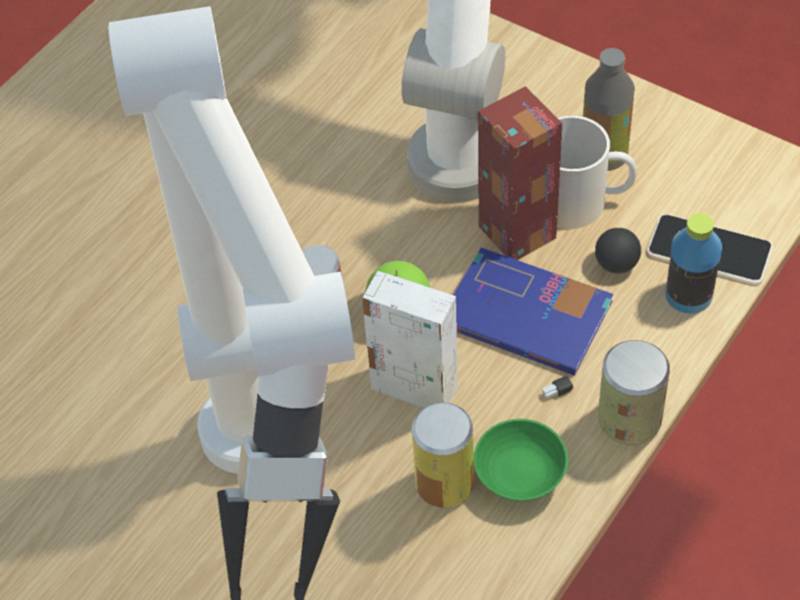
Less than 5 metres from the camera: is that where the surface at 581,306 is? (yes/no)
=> yes
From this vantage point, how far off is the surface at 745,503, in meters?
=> 2.88 metres
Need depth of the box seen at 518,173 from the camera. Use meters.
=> 1.94 metres
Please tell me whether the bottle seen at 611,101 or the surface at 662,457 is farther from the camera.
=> the surface at 662,457
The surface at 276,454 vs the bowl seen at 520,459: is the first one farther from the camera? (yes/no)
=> no
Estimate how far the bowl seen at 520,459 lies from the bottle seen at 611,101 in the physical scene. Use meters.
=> 0.47 metres
